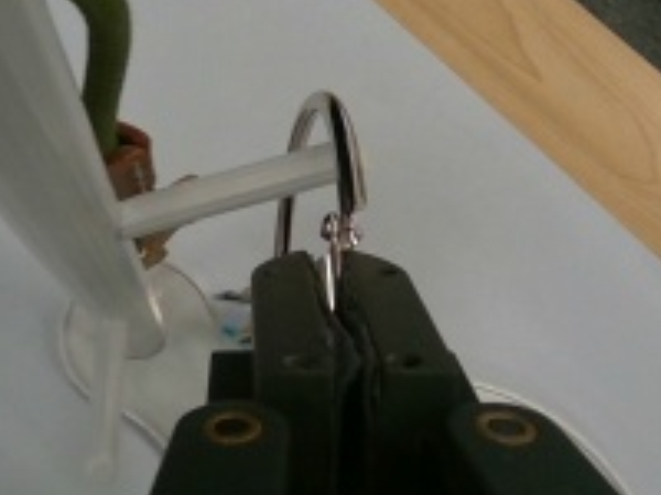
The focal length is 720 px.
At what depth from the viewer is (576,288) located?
11.79 inches

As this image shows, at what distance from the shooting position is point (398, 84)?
1.033 feet

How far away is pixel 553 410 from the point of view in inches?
11.16

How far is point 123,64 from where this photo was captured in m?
0.113

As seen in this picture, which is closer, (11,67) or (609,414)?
(11,67)

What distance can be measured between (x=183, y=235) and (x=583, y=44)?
21.6 centimetres

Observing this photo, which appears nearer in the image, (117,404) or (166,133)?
(117,404)

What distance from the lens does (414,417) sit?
0.080m

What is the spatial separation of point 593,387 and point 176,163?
18.7cm

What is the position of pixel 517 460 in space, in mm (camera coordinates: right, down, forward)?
(17, 20, 68)

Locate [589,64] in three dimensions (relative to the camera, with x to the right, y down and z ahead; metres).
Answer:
(0.122, -0.087, 0.357)

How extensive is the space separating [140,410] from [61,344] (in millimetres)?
37

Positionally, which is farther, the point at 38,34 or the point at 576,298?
the point at 576,298

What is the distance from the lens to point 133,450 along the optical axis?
258mm

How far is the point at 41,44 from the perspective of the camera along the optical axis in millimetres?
78

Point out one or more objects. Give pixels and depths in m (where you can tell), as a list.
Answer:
- short white peg [226, 199]: 0.115 m
- green cord [90, 8]
- thin silver ring [345, 153]

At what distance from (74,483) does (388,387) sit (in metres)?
0.211

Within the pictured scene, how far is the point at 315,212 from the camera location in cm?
29.3
